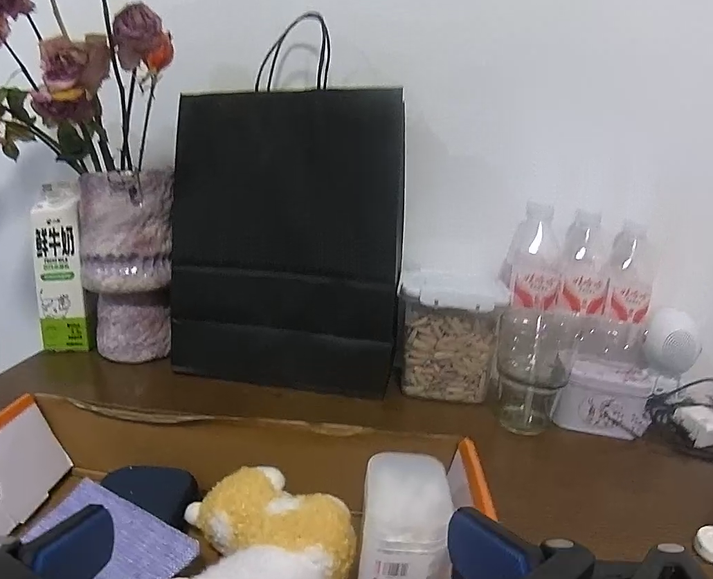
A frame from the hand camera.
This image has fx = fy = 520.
(1) Say the depth of the yellow-and-white plush toy at column 275, row 546. Answer in a sentence.
Solution: The depth is 239mm.
(2) distance camera the milk carton at column 60, row 277
Tell me briefly.
Solution: About 617mm from the camera.
(3) The purple cloth at column 126, row 564 is how far from the open cardboard box at column 472, row 467? Tell me briefly.
Solution: Approximately 212mm.
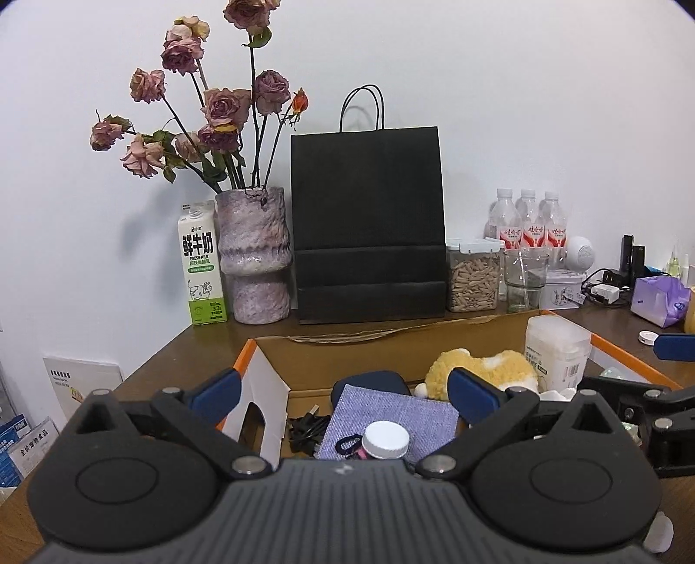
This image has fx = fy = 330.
(4) Say the depth of the milk carton at column 201, row 265. Answer in a sentence.
Solution: The depth is 573mm.
(5) distance camera the surface at column 289, row 306
Tell me briefly.
Solution: About 619mm from the camera.
(6) The white-capped bottle at column 385, row 439 is how far from the seed jar at column 473, row 278? Tell me briefly.
Solution: Approximately 432mm.
